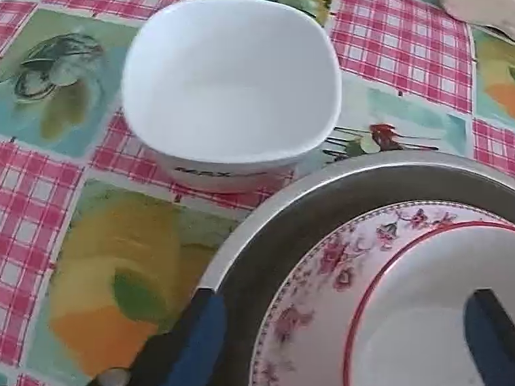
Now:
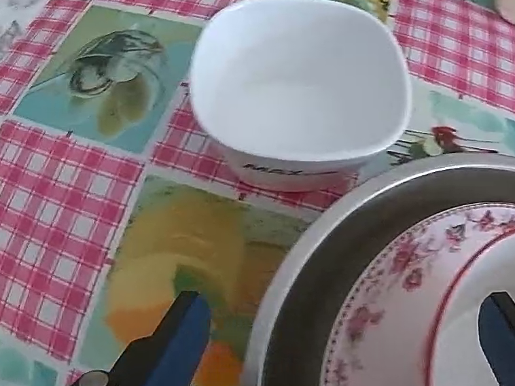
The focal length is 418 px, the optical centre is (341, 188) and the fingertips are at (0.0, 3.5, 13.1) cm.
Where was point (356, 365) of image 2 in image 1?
[287, 366]
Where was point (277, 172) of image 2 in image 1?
[207, 175]
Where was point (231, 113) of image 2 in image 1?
[164, 115]
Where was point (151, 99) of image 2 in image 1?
[92, 103]
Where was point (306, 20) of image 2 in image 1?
[242, 20]
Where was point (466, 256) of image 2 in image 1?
[397, 255]
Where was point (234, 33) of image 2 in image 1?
[171, 35]
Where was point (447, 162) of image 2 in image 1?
[380, 160]
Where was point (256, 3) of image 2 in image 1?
[193, 3]
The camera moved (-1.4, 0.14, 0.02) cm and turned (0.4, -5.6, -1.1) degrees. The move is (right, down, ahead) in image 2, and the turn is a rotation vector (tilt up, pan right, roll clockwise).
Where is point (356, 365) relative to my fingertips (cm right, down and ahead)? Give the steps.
Match in image 1: (287, 366)
Lens distortion: too large to triangulate
Depth: about 16.4 cm
Right of the camera: about 0.6 cm
Down from the camera: about 7.4 cm
From the fingertips = (right, down, depth) - fingertips = (0.6, 7.4, 16.4) - (0.0, 3.5, 13.1) = (0.6, 3.9, 3.3) cm
Between the fingers? no
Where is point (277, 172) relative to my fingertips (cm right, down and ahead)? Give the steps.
Match in image 1: (207, 175)
Lens distortion: too large to triangulate
Depth: about 19.6 cm
Right of the camera = (x - centre x) * depth / focal length = (277 - 341) * 19.6 / 418 = -3.0 cm
Down from the camera = (y - centre y) * depth / focal length = (172 - 188) * 19.6 / 418 = -0.8 cm
From the fingertips = (right, down, depth) - fingertips = (-3.0, -0.8, 19.6) - (0.0, 3.5, 13.1) = (-3.0, -4.3, 6.5) cm
Between the fingers? no
